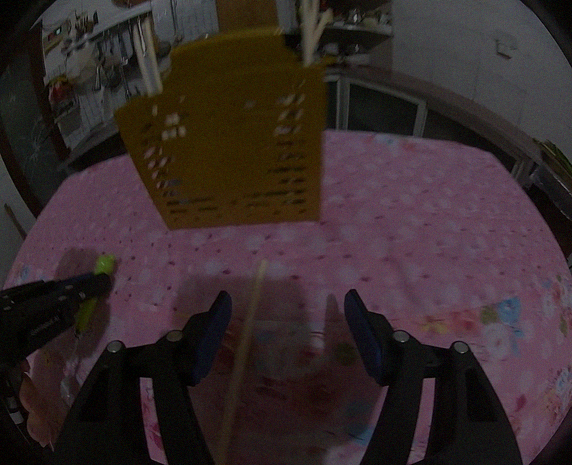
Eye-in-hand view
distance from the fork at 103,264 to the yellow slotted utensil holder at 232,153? 159 mm
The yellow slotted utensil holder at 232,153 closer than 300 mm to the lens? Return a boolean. true
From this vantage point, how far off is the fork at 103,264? 153 mm
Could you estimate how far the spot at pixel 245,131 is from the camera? 133 mm
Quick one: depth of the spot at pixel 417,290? 140 mm
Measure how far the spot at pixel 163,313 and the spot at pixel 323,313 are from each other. 118 mm
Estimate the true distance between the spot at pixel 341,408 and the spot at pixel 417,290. 99 mm
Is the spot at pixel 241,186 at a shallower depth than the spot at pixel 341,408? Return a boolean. false
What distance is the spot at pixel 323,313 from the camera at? 139 mm
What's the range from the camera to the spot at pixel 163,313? 141 mm
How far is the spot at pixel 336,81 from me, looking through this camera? 1009 mm
